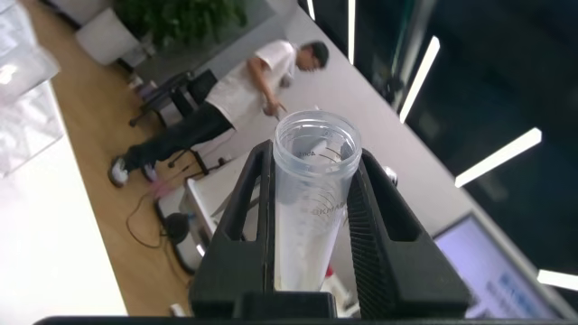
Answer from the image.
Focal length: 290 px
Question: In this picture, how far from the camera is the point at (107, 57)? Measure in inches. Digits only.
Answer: 104.3

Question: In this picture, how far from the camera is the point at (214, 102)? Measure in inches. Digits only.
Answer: 74.5

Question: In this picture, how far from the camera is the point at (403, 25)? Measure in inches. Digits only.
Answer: 150.1

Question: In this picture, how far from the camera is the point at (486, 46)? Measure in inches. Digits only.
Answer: 121.1

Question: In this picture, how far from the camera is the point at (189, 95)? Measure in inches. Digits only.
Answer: 118.4

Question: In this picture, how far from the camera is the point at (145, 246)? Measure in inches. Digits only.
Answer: 64.0

